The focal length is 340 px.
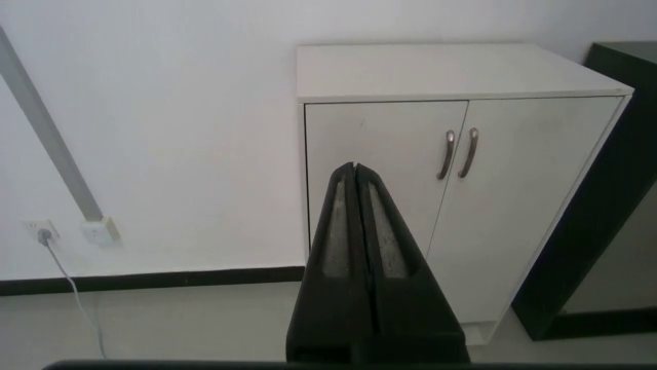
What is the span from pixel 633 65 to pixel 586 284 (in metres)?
0.48

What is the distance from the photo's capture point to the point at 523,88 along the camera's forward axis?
1.608 ft

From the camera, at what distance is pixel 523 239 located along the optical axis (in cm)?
68.0

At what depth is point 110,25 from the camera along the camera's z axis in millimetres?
628

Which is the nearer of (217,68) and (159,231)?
(217,68)

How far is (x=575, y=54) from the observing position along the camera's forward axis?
0.74 meters

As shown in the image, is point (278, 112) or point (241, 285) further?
point (241, 285)

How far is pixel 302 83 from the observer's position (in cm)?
47.6

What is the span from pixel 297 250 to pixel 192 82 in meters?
0.56

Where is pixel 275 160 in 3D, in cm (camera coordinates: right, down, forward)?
(-12.8, -6.9, 83.4)

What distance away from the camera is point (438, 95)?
0.46 meters

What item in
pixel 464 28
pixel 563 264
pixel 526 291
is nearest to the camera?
pixel 464 28

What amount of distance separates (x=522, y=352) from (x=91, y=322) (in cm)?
127.1

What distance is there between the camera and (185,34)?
648mm

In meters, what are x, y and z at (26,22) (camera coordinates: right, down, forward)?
(-0.549, -0.303, 0.616)

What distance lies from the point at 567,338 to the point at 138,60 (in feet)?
4.45

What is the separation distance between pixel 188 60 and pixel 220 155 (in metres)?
0.23

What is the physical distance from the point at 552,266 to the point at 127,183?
1.10 meters

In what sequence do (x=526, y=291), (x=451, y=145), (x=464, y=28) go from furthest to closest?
1. (x=526, y=291)
2. (x=464, y=28)
3. (x=451, y=145)

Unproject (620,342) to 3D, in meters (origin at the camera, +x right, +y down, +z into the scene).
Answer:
(0.891, 0.468, 1.020)

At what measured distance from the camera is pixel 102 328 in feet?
3.26

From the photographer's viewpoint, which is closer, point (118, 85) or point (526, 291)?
point (118, 85)

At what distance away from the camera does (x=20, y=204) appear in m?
0.86
